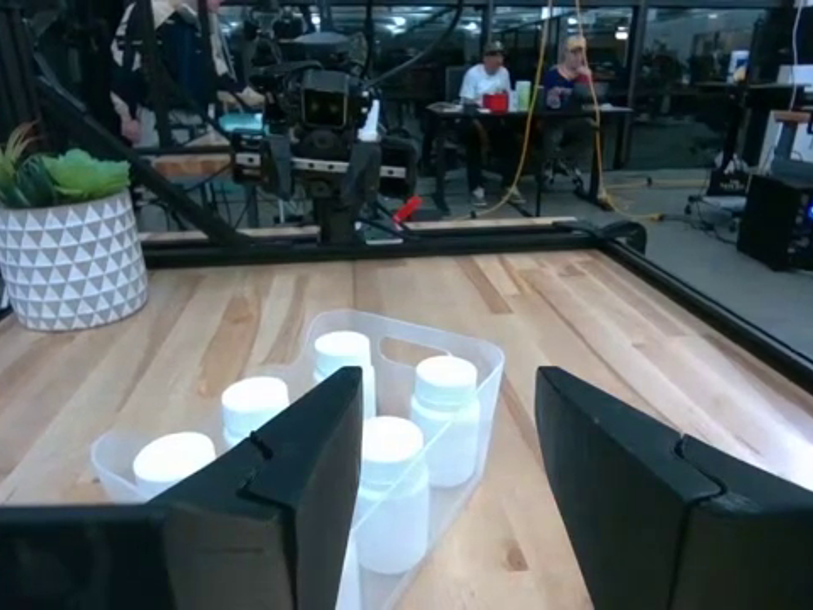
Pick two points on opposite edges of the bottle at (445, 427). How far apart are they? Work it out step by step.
True size ≈ 7.7 cm
Endpoints: (445, 356), (445, 487)
Size in the image = 487 - 356 = 131 px
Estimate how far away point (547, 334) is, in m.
0.536
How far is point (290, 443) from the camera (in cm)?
7.3
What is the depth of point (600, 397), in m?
0.089
